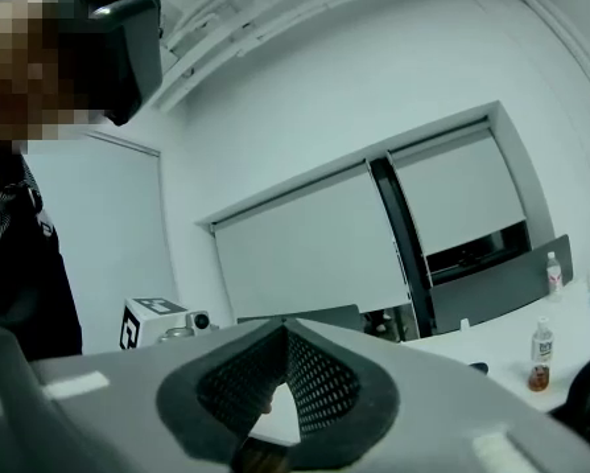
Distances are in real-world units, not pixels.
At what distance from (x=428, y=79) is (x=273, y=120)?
96.8 cm

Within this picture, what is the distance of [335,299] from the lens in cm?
115.7

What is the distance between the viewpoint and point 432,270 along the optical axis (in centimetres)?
102.5

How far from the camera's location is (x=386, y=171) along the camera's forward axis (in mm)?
1100

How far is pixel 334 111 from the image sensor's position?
3.346 feet

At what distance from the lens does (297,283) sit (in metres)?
1.246

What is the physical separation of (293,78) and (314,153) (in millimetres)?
618

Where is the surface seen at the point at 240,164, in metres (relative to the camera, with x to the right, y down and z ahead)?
(-0.368, -0.487, 1.269)

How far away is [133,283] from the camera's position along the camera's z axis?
0.932 meters

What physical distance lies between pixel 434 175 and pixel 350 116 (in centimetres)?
58.5

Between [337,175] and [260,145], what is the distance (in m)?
0.533

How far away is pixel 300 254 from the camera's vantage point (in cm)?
124.2

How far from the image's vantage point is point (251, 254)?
1.376m

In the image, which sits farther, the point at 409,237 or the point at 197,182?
the point at 197,182

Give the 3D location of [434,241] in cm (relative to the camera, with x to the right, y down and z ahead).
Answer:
(77.9, 3.6, 98.7)

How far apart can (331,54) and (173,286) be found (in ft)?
6.065

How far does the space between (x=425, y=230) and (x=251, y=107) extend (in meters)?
1.401

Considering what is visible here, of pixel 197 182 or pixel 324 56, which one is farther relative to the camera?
pixel 197 182

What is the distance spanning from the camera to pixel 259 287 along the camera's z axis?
53.19 inches

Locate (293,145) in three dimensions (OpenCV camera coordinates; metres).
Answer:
(-0.006, -0.542, 1.120)
